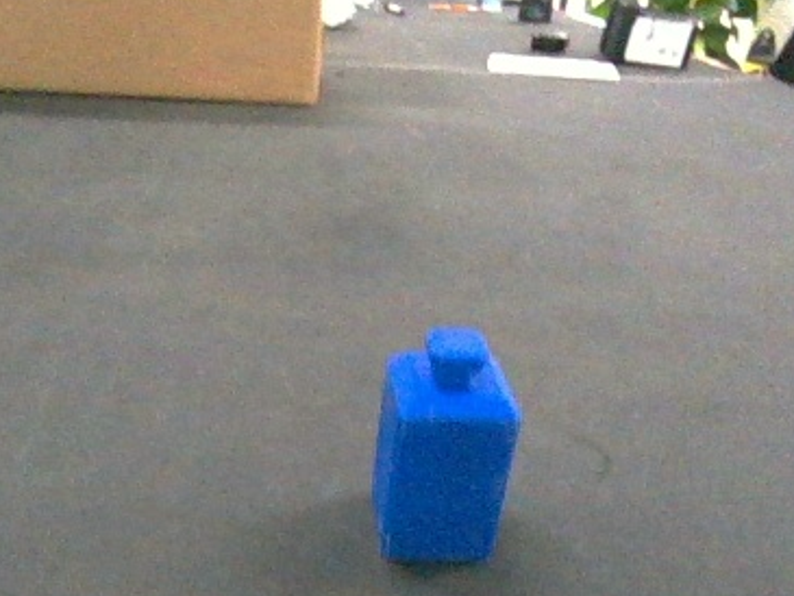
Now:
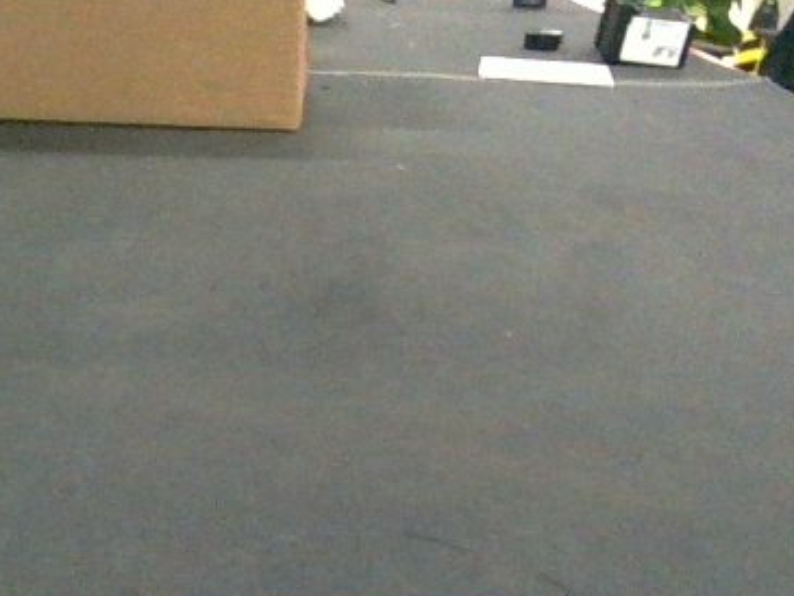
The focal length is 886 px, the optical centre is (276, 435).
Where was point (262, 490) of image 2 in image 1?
[295, 364]
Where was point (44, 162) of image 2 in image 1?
[69, 123]
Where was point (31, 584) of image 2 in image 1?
[74, 428]
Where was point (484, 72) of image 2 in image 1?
[492, 67]
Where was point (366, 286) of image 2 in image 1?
[387, 219]
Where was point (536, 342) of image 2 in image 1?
[554, 264]
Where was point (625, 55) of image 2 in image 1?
[629, 55]
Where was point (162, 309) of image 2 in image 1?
[190, 232]
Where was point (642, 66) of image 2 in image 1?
[646, 66]
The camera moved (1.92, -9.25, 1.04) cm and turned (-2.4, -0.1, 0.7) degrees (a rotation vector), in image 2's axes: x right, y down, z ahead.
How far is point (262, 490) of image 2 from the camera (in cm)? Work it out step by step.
In image 1: (295, 364)
Lens distortion: small
Without the rotation = (295, 364) rotated by (2.4, 0.1, -0.7) degrees = (296, 326)
Shift in y = 326 − 490 = -164 px
Pixels from centre = 326 − 435 = -109 px
Depth = (focal length × move down − pixels from centre × move ahead) / shift = (886 × (-9.25) − (-109) × 1.04) / (-164) = (-8195.5 − (-113.36)) / (-164) = -8082.14 / (-164) = 49.3 cm
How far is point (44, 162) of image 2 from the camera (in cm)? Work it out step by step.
In image 1: (69, 123)
Lens distortion: small
Without the rotation = (69, 123) rotated by (2.4, 0.1, -0.7) degrees = (63, 83)
Shift in y = 83 − 162 = -79 px
Pixels from centre = 83 − 435 = -352 px
Depth = (focal length × move down − pixels from centre × move ahead) / shift = (886 × (-9.25) − (-352) × 1.04) / (-79) = (-8195.5 − (-366.08)) / (-79) = -7829.42 / (-79) = 99.1 cm
